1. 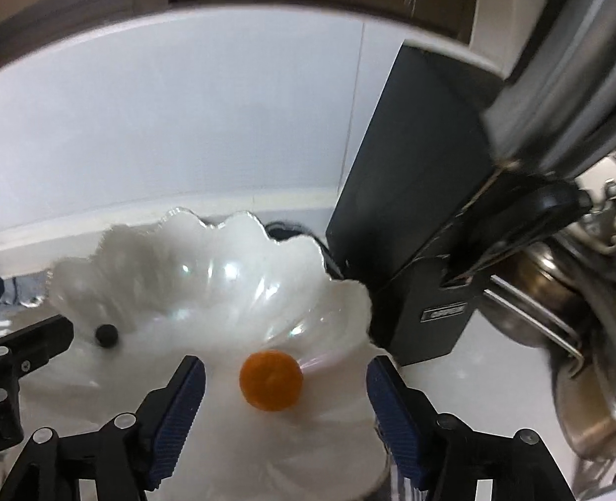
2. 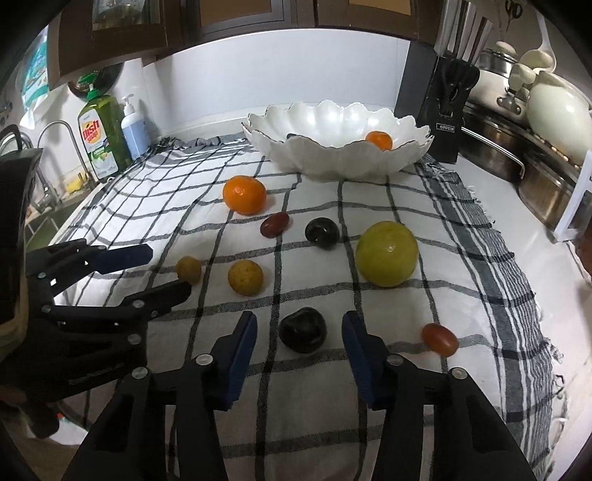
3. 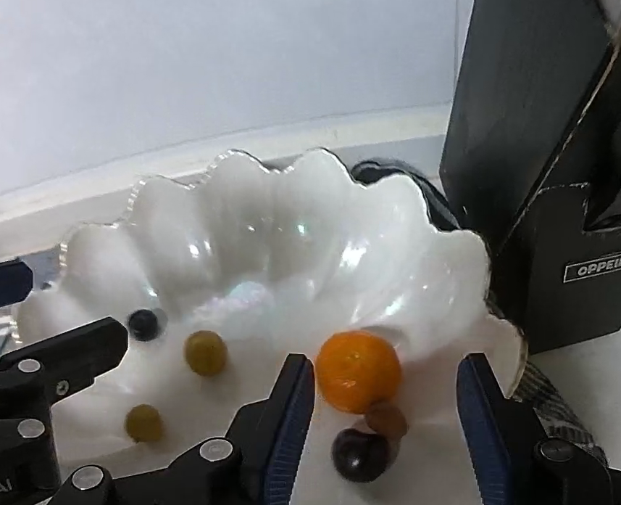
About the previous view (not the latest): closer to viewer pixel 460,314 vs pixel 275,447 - Pixel 275,447.
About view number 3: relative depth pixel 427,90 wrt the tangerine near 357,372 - 4.3 inches.
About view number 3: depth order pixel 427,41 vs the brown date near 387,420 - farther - Pixel 427,41.
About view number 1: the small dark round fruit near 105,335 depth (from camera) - 8.4 inches.
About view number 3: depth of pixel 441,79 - 12.4 inches.
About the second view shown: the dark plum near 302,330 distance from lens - 5.0 inches.
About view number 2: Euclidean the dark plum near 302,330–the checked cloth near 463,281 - 5.8 inches.
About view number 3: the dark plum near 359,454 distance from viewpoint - 7.7 inches.
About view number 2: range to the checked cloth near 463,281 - 6.3 inches.
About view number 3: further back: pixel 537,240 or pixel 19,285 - Pixel 19,285.
